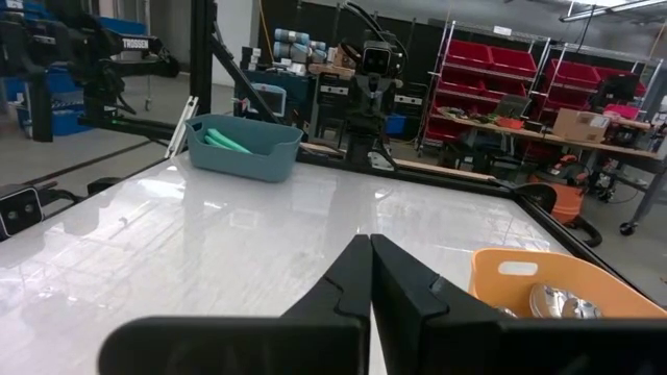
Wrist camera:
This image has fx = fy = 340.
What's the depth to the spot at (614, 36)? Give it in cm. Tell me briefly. The camera sees the spot at (614, 36) at a depth of 390.9 cm.
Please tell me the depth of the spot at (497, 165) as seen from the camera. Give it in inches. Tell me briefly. The distance from the camera to the spot at (497, 165) is 117.9 in.
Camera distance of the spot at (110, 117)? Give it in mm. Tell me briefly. Along the camera's viewing axis, the spot at (110, 117) is 775 mm out.
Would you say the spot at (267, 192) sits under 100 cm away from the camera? yes
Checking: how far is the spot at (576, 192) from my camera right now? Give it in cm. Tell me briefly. The camera is separated from the spot at (576, 192) by 292.3 cm.
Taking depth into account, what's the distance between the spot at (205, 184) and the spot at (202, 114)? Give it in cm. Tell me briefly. The distance from the spot at (205, 184) to the spot at (202, 114) is 24.0 cm.
